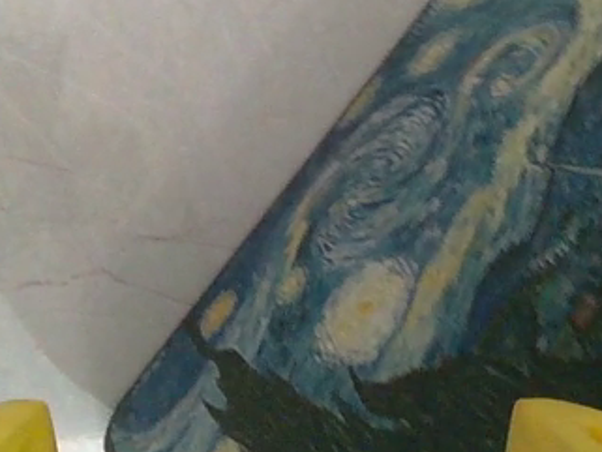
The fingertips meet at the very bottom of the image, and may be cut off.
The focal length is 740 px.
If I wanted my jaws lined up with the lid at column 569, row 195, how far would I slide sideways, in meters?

Right by 0.063 m

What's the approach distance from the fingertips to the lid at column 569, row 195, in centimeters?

7.1 cm

